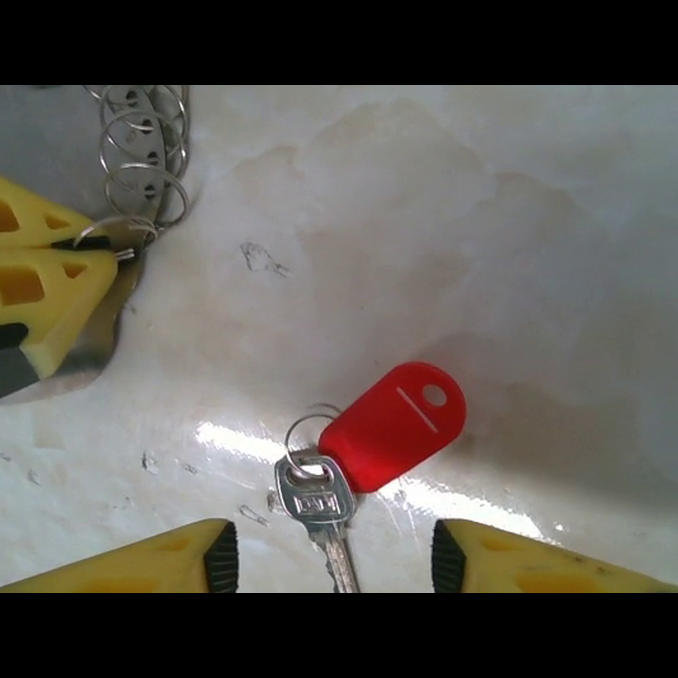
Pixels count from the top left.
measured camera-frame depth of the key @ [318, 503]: 14.0 centimeters
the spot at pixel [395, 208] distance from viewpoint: 12.6 centimeters
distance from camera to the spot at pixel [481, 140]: 11.8 centimeters
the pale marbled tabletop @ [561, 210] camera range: 11.4 centimeters
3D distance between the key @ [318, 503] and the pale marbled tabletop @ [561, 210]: 9.8 centimeters
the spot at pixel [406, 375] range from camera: 11.8 centimeters
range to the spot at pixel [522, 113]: 11.4 centimeters
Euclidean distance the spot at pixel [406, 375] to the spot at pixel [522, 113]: 6.5 centimeters
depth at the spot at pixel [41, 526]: 18.3 centimeters
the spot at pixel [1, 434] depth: 18.4 centimeters
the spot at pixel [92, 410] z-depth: 16.8 centimeters
